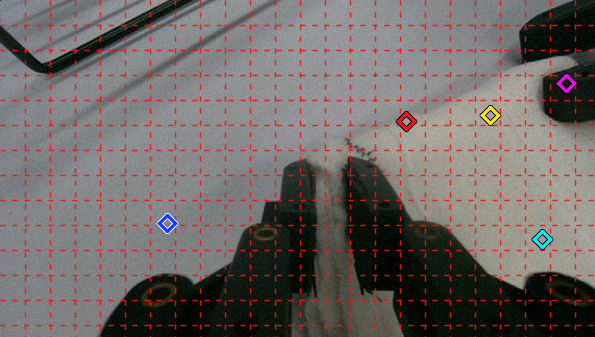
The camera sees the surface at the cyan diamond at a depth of 10 cm.
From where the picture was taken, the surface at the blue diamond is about 11 cm away.
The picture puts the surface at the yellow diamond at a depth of 12 cm.
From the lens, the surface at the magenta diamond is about 10 cm away.
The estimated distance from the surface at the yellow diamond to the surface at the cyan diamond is 5 cm.
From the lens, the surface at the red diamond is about 11 cm away.
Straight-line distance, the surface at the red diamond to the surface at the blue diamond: 9 cm.
